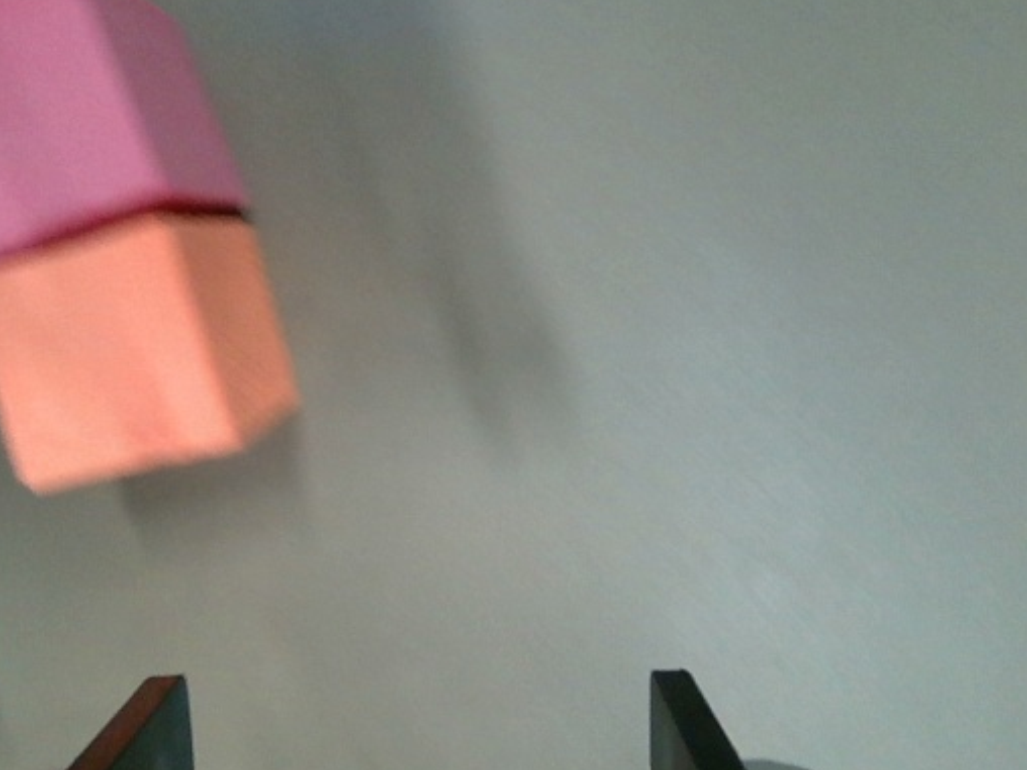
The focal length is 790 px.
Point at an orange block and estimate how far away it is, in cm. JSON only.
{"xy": [130, 342], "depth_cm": 19.8}
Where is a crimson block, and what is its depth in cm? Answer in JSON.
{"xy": [39, 100], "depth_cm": 18.9}
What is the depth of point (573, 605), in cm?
26.9
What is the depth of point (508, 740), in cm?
28.2
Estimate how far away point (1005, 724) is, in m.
0.27
